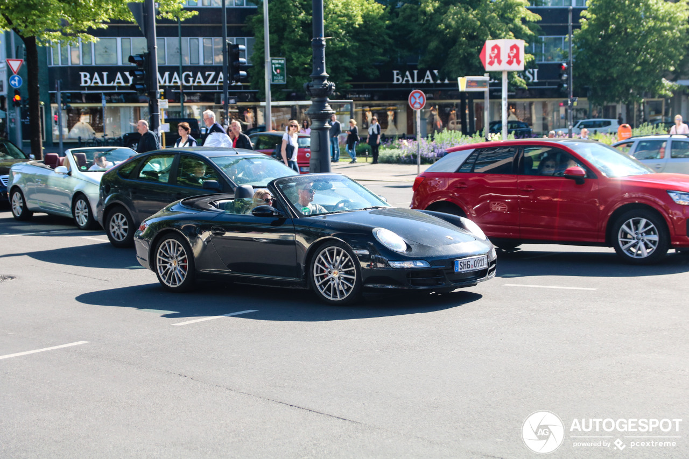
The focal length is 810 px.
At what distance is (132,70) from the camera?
19109mm

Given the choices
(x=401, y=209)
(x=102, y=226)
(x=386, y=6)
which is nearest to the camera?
(x=401, y=209)

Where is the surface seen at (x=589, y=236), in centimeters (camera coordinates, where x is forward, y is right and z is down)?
(1030, 312, 9)

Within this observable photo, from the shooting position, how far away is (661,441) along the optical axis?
407 centimetres

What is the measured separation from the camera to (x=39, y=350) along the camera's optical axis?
21.1 ft

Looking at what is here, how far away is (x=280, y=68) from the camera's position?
107 ft

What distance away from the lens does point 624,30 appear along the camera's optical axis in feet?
174

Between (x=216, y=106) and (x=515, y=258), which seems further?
(x=216, y=106)

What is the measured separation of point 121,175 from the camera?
1261 cm

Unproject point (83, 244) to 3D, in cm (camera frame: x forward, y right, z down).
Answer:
(1324, -428, 24)

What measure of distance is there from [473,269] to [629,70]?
49.2m

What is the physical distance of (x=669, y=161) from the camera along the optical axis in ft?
59.4

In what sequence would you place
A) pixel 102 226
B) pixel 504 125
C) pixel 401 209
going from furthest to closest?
1. pixel 504 125
2. pixel 102 226
3. pixel 401 209

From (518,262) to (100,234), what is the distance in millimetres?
7731

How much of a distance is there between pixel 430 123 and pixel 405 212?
52.1 m

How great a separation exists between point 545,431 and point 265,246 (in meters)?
4.53

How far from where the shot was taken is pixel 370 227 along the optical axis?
25.4 ft

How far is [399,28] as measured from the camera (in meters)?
53.6

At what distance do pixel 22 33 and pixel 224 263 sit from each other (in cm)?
1943

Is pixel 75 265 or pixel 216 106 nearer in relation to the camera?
pixel 75 265

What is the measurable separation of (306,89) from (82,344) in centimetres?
922

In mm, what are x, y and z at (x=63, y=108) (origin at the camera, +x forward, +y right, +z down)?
(54688, -19002, -8162)

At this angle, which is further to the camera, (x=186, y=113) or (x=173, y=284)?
(x=186, y=113)
